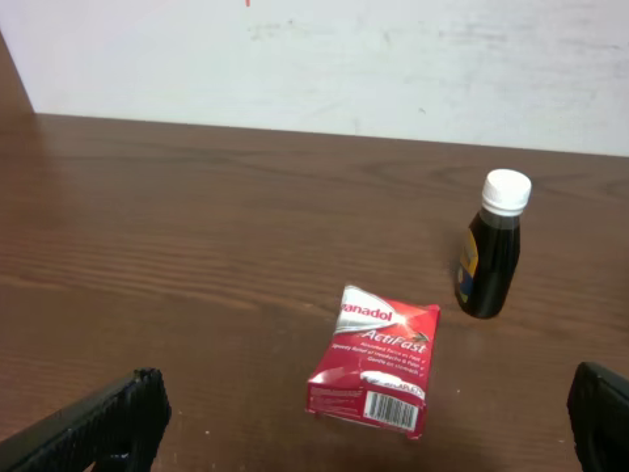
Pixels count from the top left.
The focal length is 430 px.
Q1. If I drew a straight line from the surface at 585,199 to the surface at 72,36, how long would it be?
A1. 67.1 cm.

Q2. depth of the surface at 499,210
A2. 26.4 cm.

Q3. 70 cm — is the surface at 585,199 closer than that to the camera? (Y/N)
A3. Y.

